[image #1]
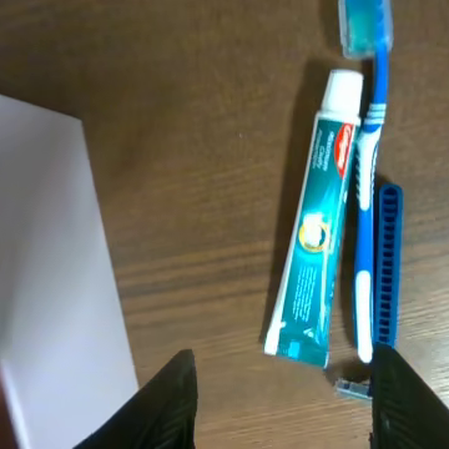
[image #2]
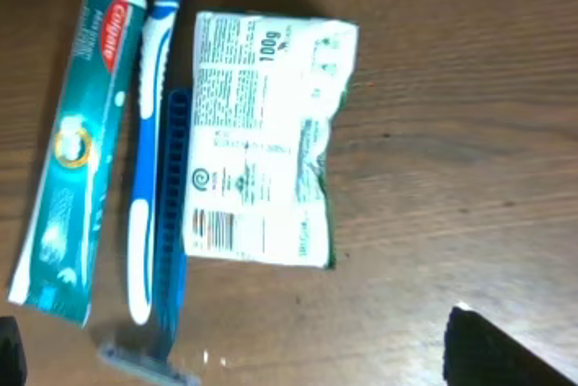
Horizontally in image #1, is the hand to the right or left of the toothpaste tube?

Left

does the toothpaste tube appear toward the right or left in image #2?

Left

